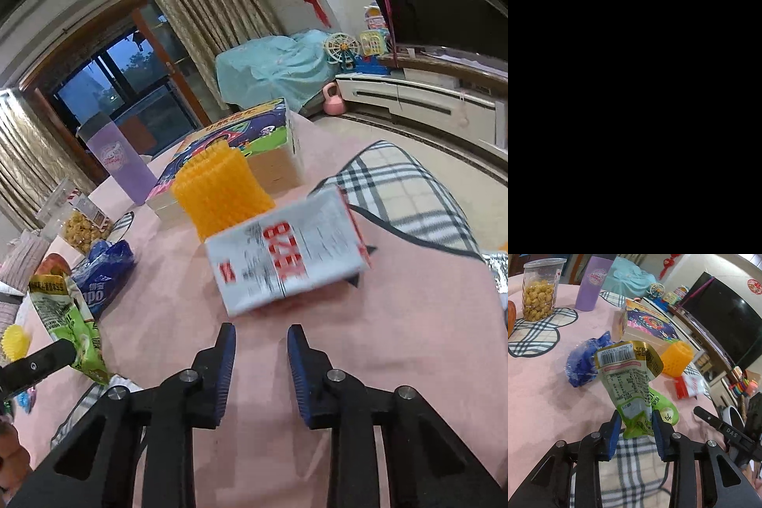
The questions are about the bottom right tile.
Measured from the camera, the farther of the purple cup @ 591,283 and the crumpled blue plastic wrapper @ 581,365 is the purple cup.
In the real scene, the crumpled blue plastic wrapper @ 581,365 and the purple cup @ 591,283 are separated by 24 cm, point to point.
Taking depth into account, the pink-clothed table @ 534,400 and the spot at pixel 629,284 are 178 cm apart.
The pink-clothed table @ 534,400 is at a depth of 11 cm.
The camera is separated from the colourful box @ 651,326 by 29 cm.
